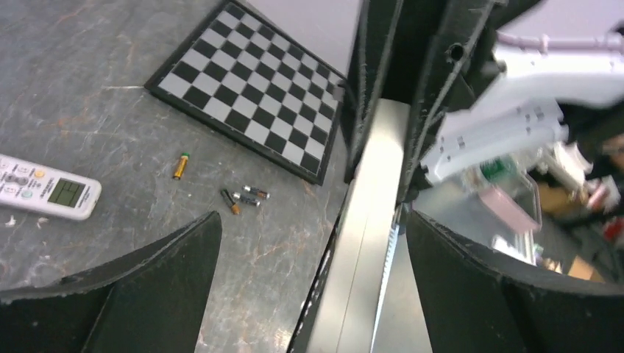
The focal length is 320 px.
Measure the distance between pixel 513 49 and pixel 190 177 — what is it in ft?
1.398

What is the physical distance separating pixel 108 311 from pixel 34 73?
1.627 ft

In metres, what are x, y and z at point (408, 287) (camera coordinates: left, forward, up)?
(-0.168, 0.584, -0.202)

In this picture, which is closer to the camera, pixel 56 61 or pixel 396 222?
pixel 56 61

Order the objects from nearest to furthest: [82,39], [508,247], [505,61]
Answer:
[505,61] → [82,39] → [508,247]

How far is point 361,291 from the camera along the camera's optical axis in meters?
0.109

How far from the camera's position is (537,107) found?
42.7 centimetres

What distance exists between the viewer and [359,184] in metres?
0.140

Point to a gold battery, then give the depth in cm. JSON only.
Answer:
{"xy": [180, 165], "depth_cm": 45.1}

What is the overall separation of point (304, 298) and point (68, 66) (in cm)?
46.6

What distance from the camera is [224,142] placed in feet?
1.690

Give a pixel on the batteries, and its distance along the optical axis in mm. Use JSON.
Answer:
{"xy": [243, 197], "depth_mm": 481}

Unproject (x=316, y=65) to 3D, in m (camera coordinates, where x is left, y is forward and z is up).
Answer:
(0.002, 0.699, 0.246)

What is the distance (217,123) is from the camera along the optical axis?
498 millimetres

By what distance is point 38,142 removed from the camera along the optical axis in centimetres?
37.8

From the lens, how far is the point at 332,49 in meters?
0.753

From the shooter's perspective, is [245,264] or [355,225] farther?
[245,264]

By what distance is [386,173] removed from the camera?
14.6 centimetres

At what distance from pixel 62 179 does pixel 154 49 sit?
0.887ft

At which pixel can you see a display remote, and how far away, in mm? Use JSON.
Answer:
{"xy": [45, 191], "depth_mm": 343}
